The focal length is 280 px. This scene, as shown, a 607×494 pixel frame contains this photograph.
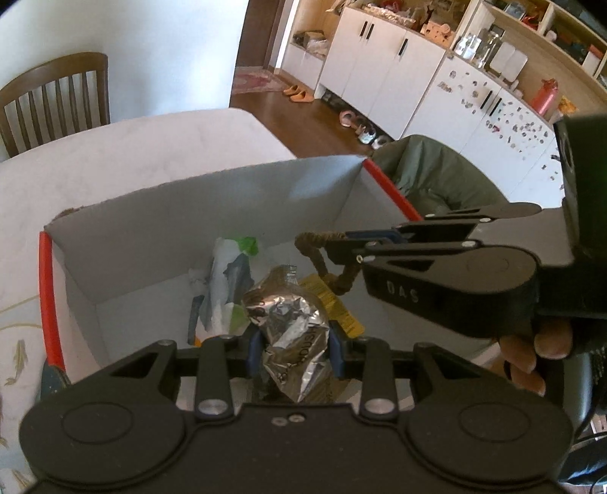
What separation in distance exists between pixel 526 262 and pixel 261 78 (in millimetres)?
2829

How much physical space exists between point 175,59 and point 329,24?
193.9 centimetres

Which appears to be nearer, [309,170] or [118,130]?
[309,170]

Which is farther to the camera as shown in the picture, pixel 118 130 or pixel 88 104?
pixel 88 104

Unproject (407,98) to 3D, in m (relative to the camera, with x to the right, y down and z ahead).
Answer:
(0.718, -1.056, 1.549)

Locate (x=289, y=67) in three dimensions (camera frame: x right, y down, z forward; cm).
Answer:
(-8.7, -187.6, 231.8)

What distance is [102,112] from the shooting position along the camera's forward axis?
2.289ft

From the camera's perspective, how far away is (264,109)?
194.4 centimetres

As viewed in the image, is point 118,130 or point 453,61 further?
point 453,61

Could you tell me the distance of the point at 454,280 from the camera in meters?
0.090

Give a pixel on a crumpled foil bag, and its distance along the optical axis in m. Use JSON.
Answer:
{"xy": [292, 327], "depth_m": 0.136}

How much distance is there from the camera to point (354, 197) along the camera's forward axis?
0.922 feet

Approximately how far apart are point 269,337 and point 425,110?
6.085ft

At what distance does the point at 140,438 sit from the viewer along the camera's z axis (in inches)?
1.68

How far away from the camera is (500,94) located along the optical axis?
3.440ft

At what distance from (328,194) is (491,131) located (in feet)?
5.049

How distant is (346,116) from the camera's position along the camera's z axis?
81.12 inches

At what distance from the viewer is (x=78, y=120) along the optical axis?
0.676 meters
